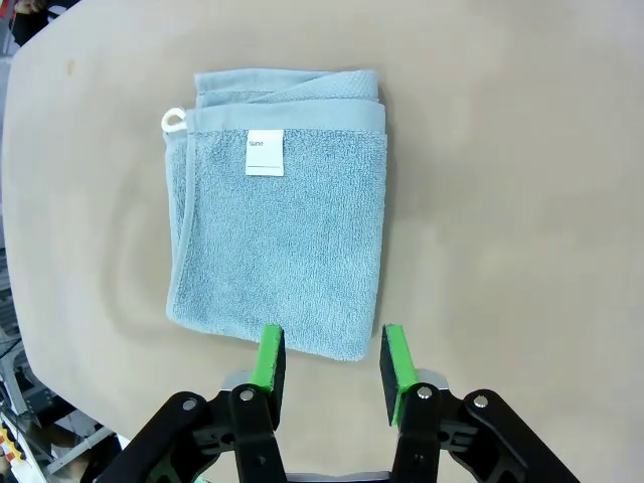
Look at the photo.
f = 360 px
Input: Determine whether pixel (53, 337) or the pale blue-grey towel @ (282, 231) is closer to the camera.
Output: It's the pale blue-grey towel @ (282, 231).
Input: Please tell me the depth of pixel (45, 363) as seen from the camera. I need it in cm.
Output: Its depth is about 48.0 centimeters.
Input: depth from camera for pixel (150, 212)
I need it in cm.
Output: The depth is 31.3 centimeters.
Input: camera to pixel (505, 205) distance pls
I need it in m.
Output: The depth is 0.210 meters.
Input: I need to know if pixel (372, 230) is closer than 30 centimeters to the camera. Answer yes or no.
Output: yes
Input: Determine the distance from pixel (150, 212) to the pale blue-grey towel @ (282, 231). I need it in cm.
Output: Roughly 14.5 centimeters.
